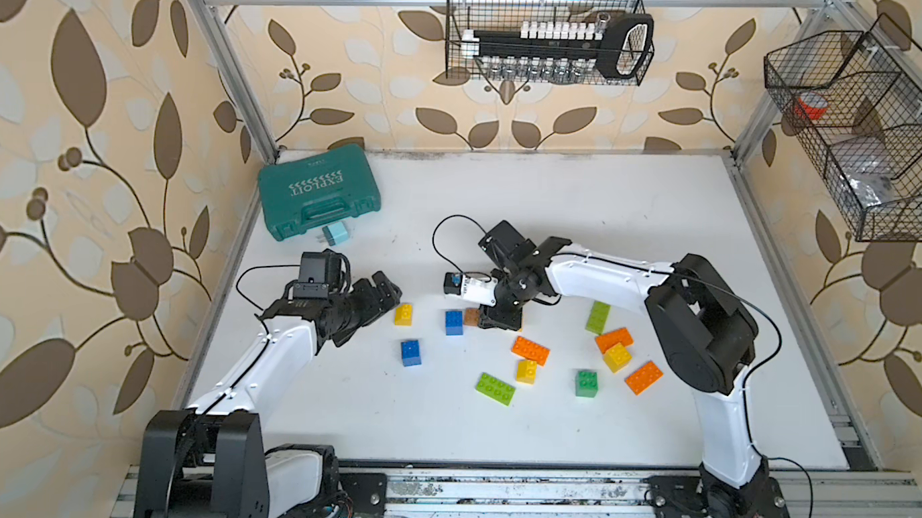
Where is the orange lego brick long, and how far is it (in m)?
(524, 346), 0.903 m
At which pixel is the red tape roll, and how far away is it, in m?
(810, 104), 0.893 m
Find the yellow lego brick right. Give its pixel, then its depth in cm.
(617, 358), 86.4 cm
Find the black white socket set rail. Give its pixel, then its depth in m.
(619, 45), 0.850 m
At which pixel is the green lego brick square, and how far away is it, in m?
(587, 380), 0.844 m
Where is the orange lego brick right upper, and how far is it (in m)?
(609, 340), 0.913 m
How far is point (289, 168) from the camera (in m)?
1.131
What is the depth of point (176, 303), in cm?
88.8
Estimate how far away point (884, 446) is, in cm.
83.8
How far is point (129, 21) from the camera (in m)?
0.784
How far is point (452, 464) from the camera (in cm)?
80.5
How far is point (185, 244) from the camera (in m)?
0.926
